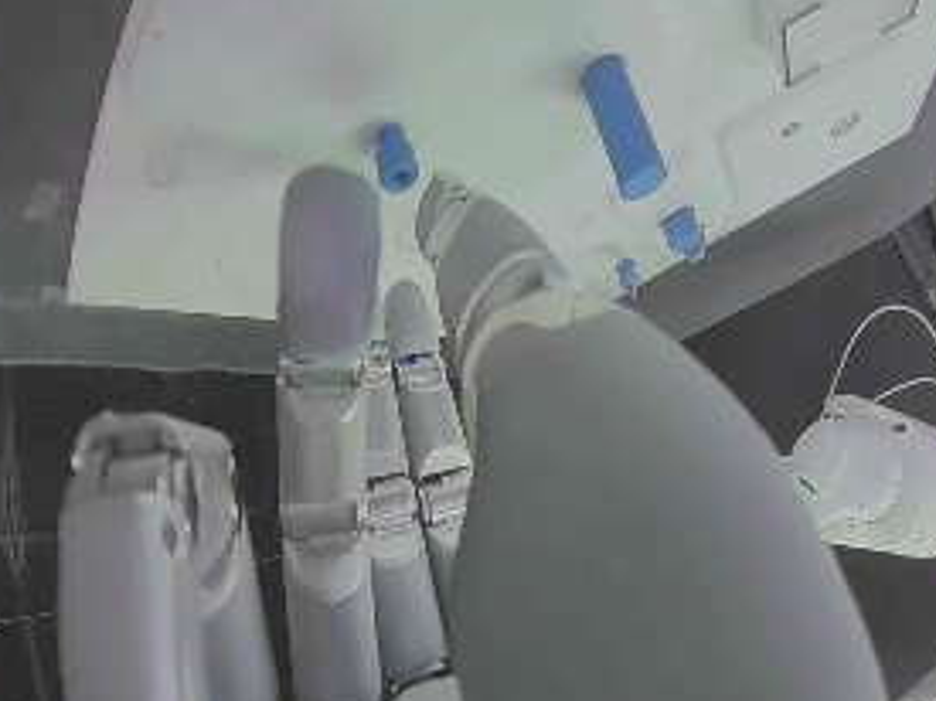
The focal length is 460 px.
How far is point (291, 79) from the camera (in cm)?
11.5
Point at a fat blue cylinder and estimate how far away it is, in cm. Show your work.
Location: (607, 86)
Opposite edges: (598, 57), (647, 192)
Size in pixels = √((647 - 598)² + (192 - 57)²) = 144 px
Actual size ≈ 4.2 cm
Depth = focal length × actual size / size in pixels = 460 × 4.2 / 144 = 13.4 cm
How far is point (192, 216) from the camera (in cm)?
14.2
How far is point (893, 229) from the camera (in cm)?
59.1
